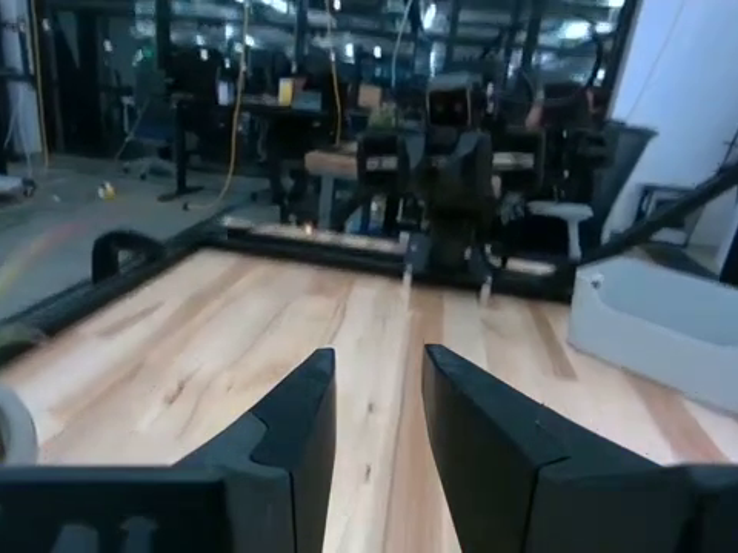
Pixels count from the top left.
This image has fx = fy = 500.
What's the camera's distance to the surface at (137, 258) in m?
0.632
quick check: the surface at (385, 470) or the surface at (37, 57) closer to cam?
surface at (385, 470)
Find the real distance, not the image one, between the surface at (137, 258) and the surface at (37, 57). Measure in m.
4.782
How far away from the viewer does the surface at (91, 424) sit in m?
0.343
